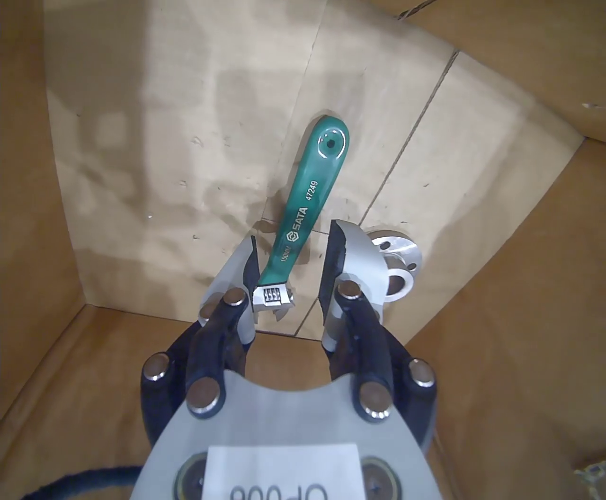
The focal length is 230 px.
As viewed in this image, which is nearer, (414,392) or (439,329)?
(414,392)

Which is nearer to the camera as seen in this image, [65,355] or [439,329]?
[65,355]

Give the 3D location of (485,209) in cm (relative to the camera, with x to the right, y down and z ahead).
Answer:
(12.5, -2.2, 14.2)

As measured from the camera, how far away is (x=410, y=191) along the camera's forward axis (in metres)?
0.13

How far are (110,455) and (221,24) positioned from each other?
21.9cm

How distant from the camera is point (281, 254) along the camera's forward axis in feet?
0.48

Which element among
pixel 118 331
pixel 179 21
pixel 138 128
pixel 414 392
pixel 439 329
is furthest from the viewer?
pixel 439 329

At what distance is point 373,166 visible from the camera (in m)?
0.12

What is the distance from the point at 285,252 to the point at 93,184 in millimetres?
113

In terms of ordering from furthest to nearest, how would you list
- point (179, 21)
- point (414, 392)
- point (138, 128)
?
point (138, 128)
point (179, 21)
point (414, 392)

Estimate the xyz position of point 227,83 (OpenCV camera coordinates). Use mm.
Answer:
(-31, -71, 99)

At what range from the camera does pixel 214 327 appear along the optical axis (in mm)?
75

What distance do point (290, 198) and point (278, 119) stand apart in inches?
1.56

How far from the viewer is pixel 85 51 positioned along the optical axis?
87mm

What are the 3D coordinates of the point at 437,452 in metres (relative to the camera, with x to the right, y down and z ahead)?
(0.110, 0.162, 0.161)

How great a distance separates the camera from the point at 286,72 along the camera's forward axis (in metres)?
0.10

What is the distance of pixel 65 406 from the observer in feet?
0.39

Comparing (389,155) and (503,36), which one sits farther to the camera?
(389,155)

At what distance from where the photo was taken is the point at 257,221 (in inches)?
5.47

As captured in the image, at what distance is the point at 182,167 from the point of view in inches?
4.65

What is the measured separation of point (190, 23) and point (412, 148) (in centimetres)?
11.7

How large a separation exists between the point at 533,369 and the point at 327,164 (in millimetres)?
173

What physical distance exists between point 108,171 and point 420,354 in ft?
0.90
